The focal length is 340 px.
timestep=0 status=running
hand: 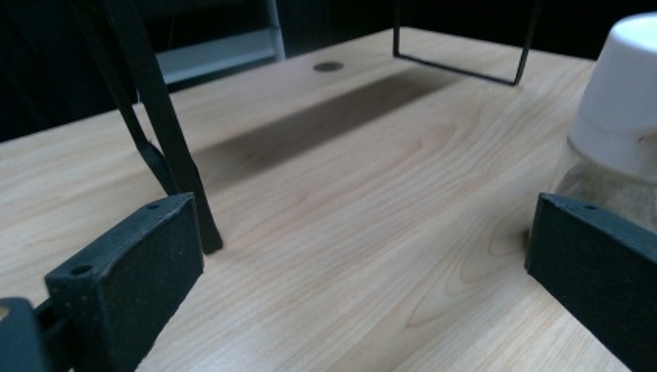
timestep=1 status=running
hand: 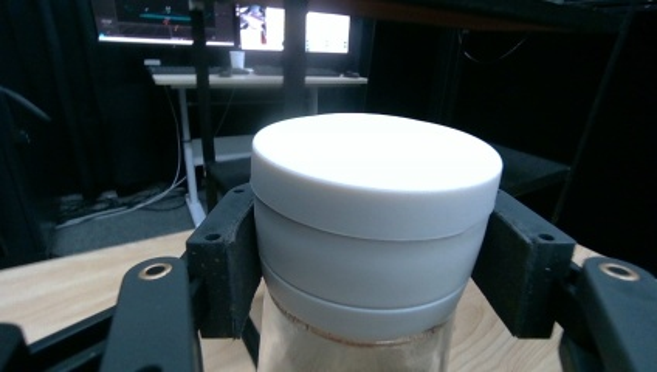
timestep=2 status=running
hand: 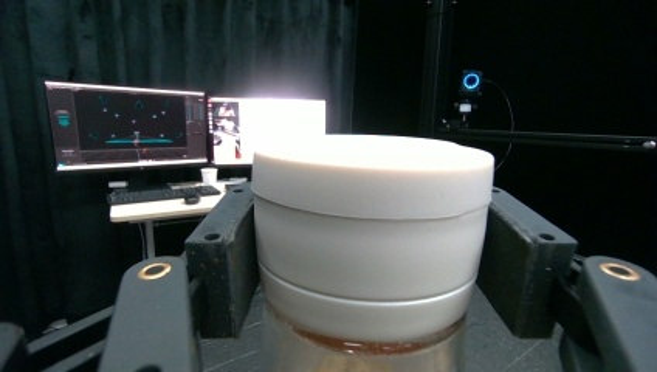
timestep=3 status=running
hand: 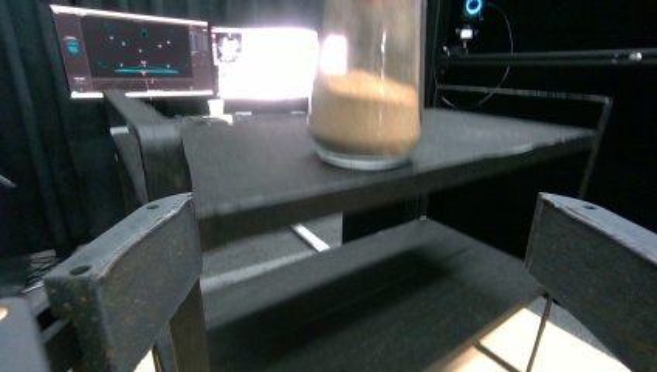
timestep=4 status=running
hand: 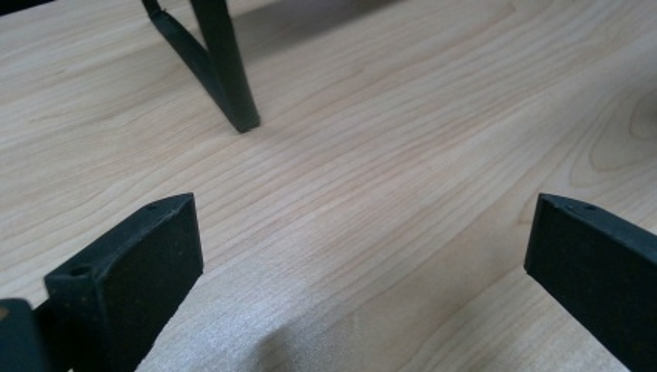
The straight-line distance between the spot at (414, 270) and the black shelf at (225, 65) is 0.11 m.
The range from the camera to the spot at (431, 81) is 0.19 m.
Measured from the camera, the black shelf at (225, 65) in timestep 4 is 0.15 m away.
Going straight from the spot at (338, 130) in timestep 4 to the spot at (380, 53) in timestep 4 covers 0.07 m.
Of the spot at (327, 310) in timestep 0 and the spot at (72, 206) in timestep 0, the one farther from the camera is the spot at (72, 206) in timestep 0.
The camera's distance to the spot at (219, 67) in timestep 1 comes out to 1.60 m.
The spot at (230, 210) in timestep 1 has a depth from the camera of 0.08 m.
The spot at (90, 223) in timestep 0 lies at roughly 0.21 m from the camera.
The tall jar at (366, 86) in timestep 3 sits 0.14 m from the camera.
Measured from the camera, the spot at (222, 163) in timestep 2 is 1.56 m away.
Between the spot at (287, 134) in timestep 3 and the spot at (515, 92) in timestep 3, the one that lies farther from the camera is the spot at (515, 92) in timestep 3.
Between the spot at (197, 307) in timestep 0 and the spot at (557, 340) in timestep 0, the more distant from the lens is the spot at (197, 307) in timestep 0.
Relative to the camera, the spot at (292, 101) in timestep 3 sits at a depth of 1.86 m.
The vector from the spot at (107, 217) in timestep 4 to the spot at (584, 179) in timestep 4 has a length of 0.20 m.
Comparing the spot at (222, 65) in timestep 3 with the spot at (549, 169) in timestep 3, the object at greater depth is the spot at (222, 65) in timestep 3.
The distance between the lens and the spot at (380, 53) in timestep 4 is 0.21 m.
